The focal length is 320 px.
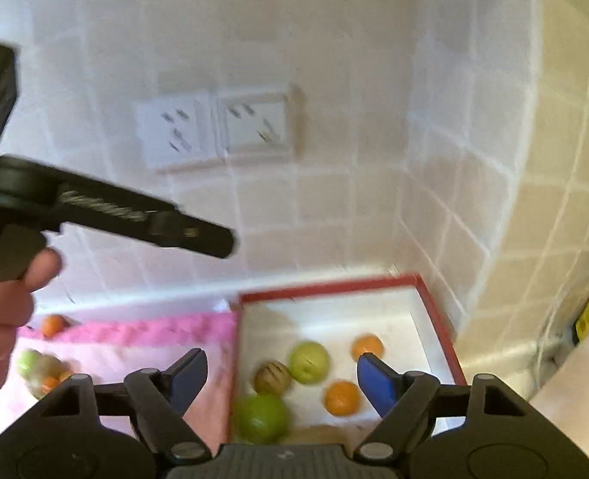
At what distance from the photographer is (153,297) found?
1.450ft

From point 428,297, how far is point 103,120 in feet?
1.415

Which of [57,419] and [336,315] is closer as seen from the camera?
[57,419]

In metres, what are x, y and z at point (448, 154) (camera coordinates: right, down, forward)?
(0.162, -0.093, 0.305)

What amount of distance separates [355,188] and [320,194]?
0.046 meters

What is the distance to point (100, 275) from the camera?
0.417 metres

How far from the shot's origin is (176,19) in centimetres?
27.0

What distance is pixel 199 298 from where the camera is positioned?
1.471 feet

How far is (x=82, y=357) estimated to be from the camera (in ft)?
1.152

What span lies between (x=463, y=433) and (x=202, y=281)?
0.436 meters

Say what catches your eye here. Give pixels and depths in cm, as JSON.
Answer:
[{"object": "red-rimmed white box", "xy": [434, 315], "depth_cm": 32.9}, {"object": "brown kiwi", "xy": [272, 377], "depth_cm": 30.2}, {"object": "pink cloth", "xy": [132, 340], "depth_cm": 38.9}]

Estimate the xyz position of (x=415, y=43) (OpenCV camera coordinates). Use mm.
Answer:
(144, -238, 314)

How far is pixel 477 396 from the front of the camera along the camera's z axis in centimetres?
6.9

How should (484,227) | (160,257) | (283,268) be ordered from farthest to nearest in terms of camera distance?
(283,268) > (160,257) > (484,227)

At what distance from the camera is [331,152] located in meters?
0.384

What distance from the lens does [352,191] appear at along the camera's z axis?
415mm

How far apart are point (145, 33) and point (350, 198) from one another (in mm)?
325

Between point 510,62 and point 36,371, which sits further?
point 36,371
